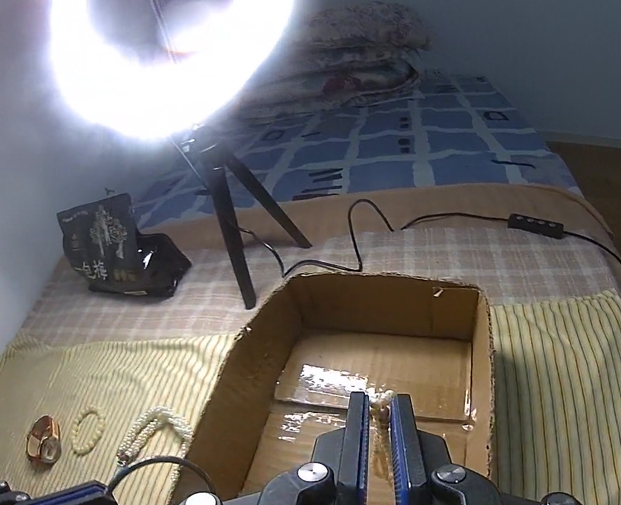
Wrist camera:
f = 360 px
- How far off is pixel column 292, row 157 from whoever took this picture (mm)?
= 785
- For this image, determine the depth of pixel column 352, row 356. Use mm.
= 293
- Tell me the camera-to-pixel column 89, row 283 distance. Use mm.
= 566
